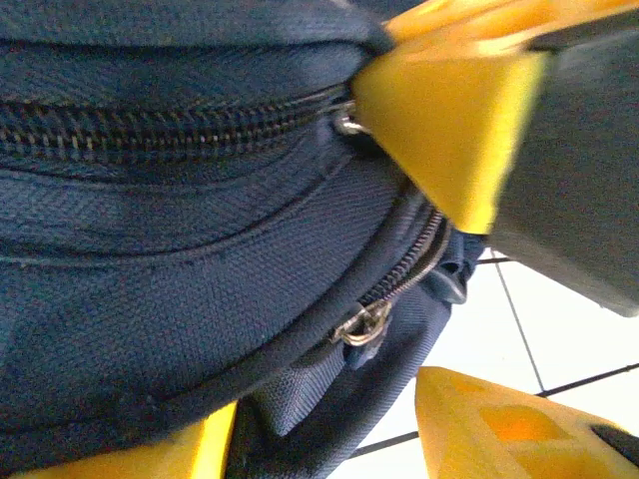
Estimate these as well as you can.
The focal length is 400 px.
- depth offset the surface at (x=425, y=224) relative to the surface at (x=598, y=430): 3.6 cm.
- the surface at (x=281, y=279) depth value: 7.5 cm.
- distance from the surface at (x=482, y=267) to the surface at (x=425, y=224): 22.3 cm.
